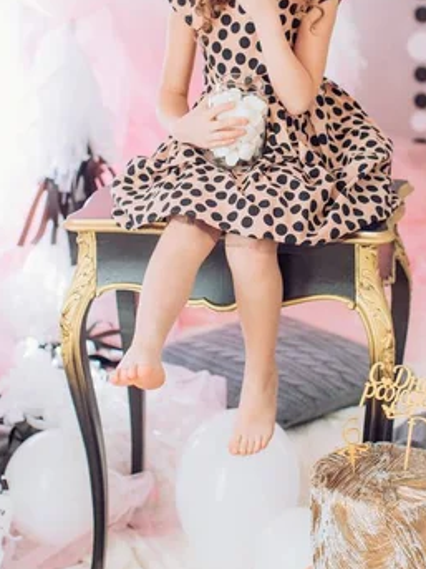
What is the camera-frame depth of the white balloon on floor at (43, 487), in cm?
199.7
